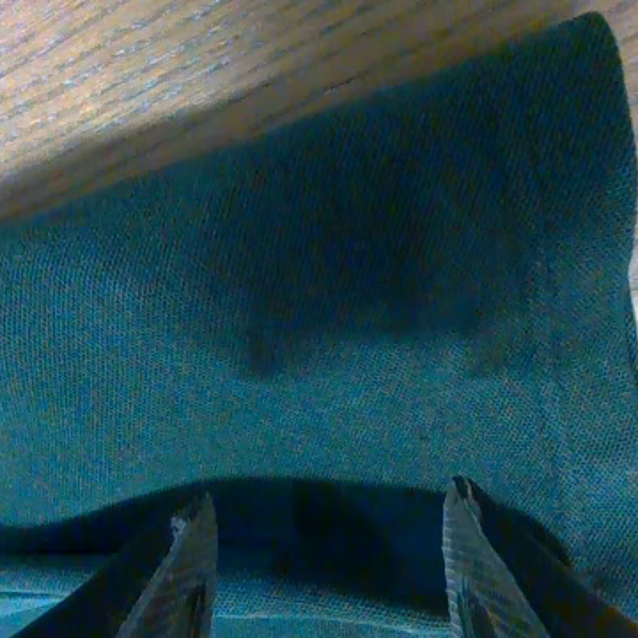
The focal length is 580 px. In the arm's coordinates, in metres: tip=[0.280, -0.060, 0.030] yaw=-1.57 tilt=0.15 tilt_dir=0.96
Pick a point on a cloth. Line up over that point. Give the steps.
Cloth: at (314, 321)
Going straight down, the gripper lands at: (347, 412)
Gap right in the picture ≈ -0.007 m
Gap up in the picture ≈ 0.023 m
Picture right, in the arm's axes = (cos(yaw), sin(yaw)) = (cos(-1.57), sin(-1.57)) = (0.001, -1.000)
Picture up, in the arm's axes = (-sin(yaw), cos(yaw)) = (1.000, 0.001)
Move = gap right × picture right + gap up × picture up = -0.007 × (0.001, -1.000) + 0.023 × (1.000, 0.001) = (0.023, 0.007) m
Target = tip + move = (0.280, -0.060) + (0.023, 0.007) = (0.303, -0.053) m
Length of the move = √(0.023² + 0.007²) = 0.024 m
Lined up before moving (within 0.02 m)? 0.024 ≥ 0.02, so no
